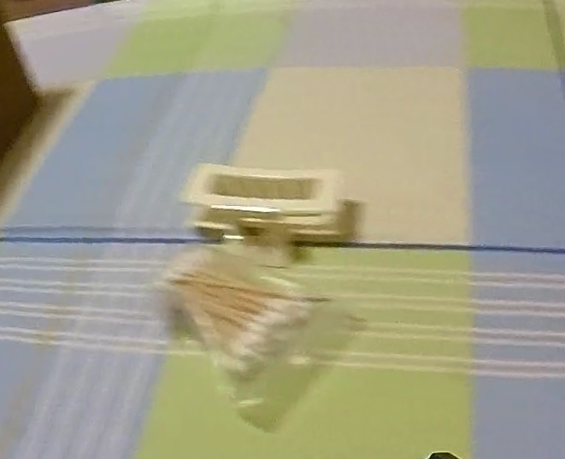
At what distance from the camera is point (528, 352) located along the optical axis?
28.4cm

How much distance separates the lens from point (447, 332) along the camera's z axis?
0.300m

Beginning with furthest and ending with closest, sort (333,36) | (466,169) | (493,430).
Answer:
(333,36), (466,169), (493,430)

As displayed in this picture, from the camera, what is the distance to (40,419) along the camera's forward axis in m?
0.294

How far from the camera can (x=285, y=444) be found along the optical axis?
0.270m

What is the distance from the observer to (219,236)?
1.194ft

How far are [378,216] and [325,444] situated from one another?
13.9 centimetres

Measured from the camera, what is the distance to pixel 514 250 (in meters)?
0.327

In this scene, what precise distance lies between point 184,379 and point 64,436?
0.216ft

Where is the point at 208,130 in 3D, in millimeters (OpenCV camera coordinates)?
(-50, -69, 436)

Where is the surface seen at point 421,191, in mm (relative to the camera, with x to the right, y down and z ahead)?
(81, -23, 366)

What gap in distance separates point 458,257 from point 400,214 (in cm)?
4.4

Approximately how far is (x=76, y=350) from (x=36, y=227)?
0.112 m

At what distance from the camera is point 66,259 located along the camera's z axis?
0.372m

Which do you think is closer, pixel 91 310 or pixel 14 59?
pixel 91 310

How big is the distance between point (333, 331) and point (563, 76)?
0.270 m

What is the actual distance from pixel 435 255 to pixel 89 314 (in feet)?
0.624

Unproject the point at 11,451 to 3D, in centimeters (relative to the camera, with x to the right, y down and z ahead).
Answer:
(-13.3, 10.9, 28.3)

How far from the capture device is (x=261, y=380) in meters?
0.295

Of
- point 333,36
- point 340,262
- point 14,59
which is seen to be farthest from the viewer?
point 333,36

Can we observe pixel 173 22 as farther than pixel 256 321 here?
Yes

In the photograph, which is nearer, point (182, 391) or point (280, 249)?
point (182, 391)

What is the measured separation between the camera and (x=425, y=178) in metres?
0.373
